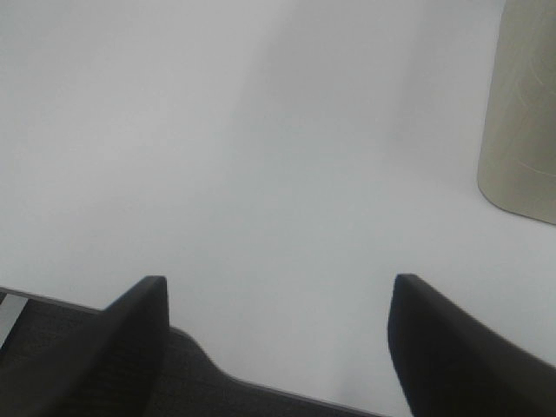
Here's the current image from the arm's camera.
The in-plane displacement between the gripper axis and the beige container @ (521, 114) amounts to 16.8 cm to the right and 1.7 cm up.
Measured along the approach axis, the fingertips are short of the beige container @ (521, 114) by 19.1 cm.
